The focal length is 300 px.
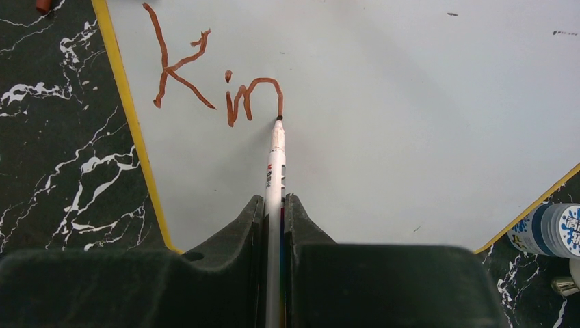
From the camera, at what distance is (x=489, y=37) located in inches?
6.43

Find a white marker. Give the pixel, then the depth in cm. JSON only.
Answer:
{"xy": [275, 154], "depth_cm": 16.1}

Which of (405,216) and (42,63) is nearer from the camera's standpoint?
(405,216)

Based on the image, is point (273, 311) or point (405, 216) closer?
point (273, 311)

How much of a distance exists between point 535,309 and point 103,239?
54.0 centimetres

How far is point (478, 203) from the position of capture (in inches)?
10.64

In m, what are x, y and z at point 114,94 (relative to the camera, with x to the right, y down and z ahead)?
(-0.196, -0.081, 0.327)

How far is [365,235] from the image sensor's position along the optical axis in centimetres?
29.1

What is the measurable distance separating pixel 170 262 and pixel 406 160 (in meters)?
0.215

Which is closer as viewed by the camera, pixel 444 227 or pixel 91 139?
pixel 444 227

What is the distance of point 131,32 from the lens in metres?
0.148

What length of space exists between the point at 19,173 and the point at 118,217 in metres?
0.106

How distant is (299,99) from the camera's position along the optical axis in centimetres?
18.2

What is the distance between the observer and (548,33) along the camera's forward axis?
0.540 ft

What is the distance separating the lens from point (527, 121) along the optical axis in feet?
0.677

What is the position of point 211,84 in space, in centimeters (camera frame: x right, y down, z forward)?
(-4.6, -4.8, 17.1)

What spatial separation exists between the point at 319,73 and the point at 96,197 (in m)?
0.275

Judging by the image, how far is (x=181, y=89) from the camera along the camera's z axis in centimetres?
17.2
